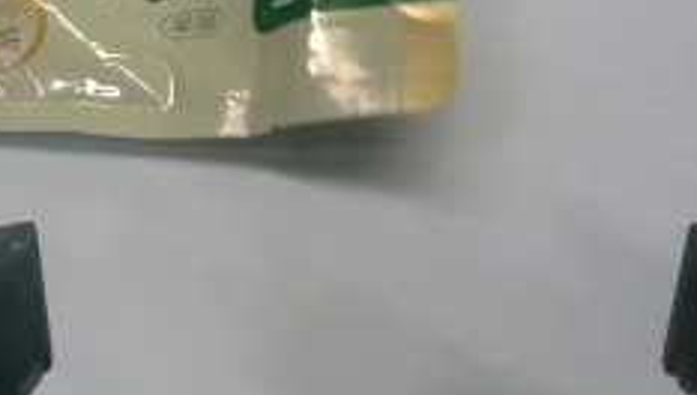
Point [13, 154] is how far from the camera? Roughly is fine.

0.17 meters

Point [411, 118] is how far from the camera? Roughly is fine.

0.17 meters

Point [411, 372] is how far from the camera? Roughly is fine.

0.14 meters

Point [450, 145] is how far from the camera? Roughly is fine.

0.17 meters

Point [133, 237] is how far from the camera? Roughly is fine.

0.16 meters

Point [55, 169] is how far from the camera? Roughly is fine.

0.17 meters

